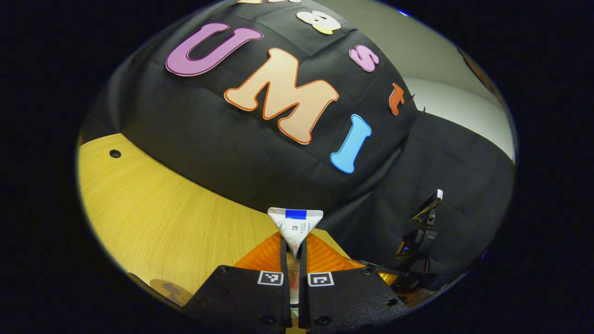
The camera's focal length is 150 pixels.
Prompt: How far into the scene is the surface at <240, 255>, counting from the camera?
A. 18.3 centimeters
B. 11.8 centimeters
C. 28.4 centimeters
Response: C. 28.4 centimeters

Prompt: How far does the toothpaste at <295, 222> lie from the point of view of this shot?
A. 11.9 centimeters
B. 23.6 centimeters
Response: A. 11.9 centimeters

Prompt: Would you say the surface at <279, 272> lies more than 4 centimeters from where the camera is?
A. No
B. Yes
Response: B. Yes

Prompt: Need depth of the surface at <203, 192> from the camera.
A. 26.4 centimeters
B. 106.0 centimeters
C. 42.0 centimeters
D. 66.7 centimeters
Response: C. 42.0 centimeters

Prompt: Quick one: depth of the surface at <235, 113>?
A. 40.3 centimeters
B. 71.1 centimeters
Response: A. 40.3 centimeters

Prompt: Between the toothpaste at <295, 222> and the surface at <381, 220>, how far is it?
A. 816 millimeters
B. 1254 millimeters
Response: A. 816 millimeters

